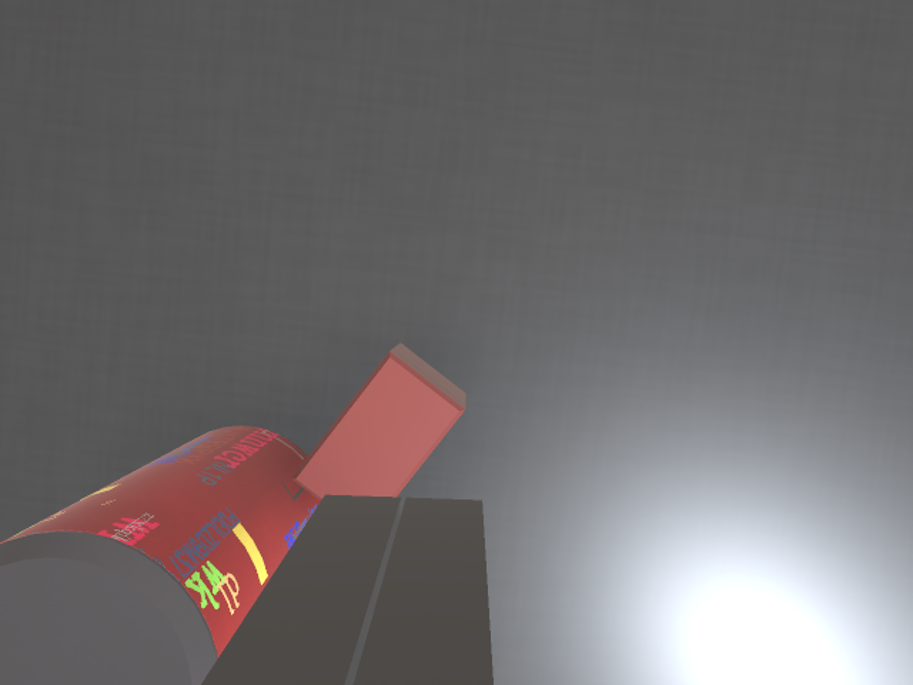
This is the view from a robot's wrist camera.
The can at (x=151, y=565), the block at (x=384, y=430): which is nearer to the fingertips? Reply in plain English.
Of the block at (x=384, y=430) and the can at (x=151, y=565), the fingertips are closer to the can.
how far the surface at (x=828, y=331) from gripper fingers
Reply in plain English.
The surface at (x=828, y=331) lies roughly 8.1 inches from the fingertips.
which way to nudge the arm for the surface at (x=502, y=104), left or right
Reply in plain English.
Relative to the gripper, the surface at (x=502, y=104) is on the right.
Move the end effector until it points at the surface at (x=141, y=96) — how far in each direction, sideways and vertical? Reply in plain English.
For a straight-on approach to the surface at (x=141, y=96), shift the end effector 4.4 inches left and 4.6 inches up.
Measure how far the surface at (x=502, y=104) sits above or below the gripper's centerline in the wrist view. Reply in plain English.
In the gripper frame, the vertical correction needed to align with the surface at (x=502, y=104) is 4.4 inches up.
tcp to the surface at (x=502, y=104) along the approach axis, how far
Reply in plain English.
The fingertips would draw level with the surface at (x=502, y=104) after a forward move of 5.7 inches.
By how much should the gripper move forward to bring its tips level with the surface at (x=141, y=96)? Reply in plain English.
Depth-wise, along the approach, the surface at (x=141, y=96) lies in front of the fingers by 5.7 inches.
